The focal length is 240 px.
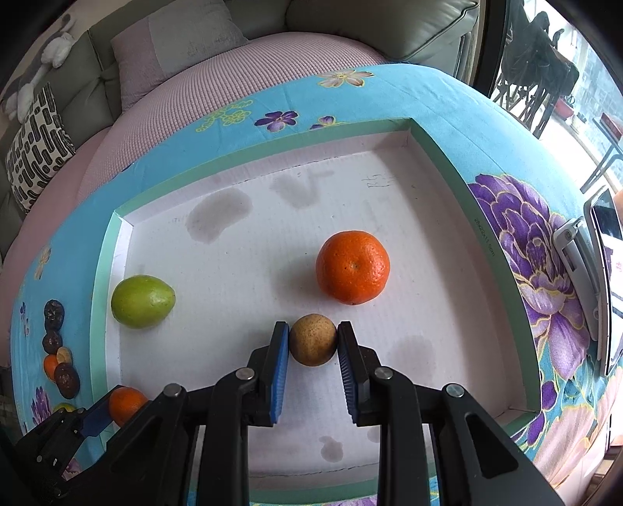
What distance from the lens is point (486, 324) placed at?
0.119 m

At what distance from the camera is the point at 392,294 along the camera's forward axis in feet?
0.451

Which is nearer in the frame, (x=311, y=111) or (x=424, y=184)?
(x=424, y=184)

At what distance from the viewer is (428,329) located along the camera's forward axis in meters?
0.126

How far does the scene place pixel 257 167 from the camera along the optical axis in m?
0.183

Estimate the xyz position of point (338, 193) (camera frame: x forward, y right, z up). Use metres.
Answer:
(0.172, 0.021, 0.056)

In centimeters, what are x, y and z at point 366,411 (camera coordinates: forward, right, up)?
(6.8, 1.9, -4.8)

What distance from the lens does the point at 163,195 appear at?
0.598ft

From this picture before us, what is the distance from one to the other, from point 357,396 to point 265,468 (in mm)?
96

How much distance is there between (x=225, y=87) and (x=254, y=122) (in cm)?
17.6

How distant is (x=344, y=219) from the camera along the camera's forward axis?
0.162 meters

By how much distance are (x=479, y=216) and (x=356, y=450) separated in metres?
0.159

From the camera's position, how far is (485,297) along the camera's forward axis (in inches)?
4.89

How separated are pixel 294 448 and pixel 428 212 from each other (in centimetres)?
18.0

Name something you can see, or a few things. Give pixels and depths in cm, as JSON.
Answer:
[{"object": "mandarin", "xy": [352, 267], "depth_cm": 11.5}, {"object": "small tan-brown round fruit", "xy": [314, 339], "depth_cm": 11.2}]

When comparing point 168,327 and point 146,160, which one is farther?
point 146,160

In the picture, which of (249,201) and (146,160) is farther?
(146,160)

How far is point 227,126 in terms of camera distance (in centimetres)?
24.0
